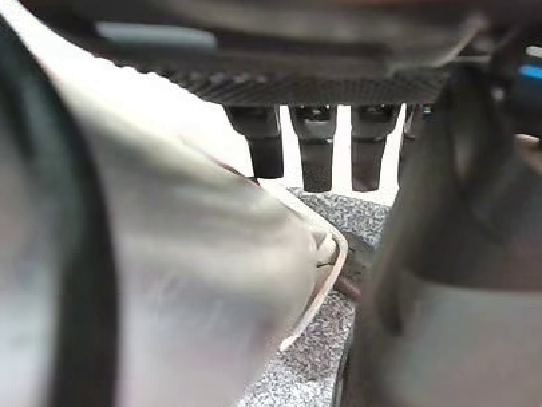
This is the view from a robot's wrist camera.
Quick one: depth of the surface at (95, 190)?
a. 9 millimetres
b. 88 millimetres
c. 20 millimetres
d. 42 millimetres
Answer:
b.
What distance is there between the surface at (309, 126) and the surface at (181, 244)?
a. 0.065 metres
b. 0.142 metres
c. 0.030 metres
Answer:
a.
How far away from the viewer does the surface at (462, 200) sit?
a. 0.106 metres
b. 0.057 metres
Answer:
b.
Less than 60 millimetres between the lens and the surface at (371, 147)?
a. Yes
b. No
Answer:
b.
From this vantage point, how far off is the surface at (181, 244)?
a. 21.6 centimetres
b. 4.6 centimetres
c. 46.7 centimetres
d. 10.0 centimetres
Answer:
d.
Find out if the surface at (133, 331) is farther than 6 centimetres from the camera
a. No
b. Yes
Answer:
b.
